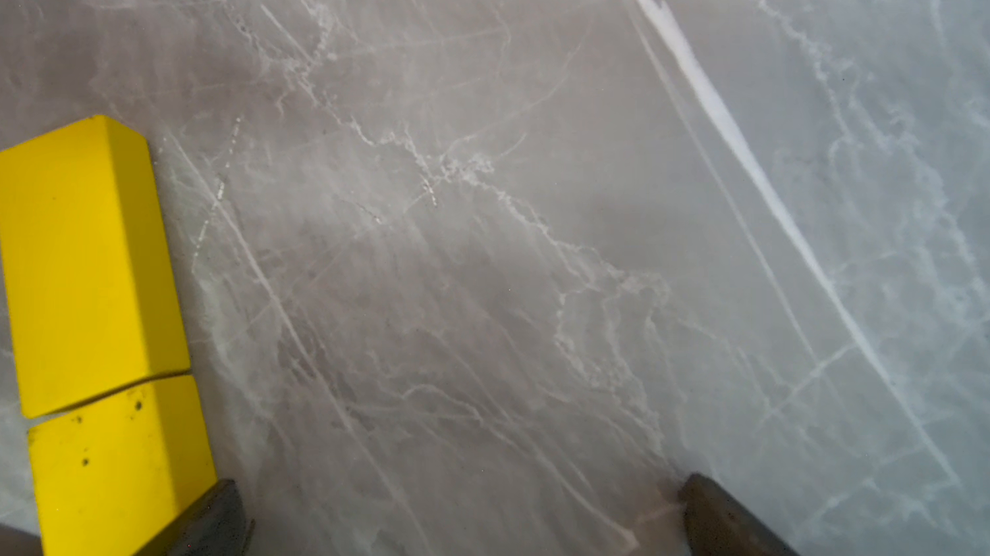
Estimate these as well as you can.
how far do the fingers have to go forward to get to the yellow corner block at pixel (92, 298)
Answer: 2.3 cm.
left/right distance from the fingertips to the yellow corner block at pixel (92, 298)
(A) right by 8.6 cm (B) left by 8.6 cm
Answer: B
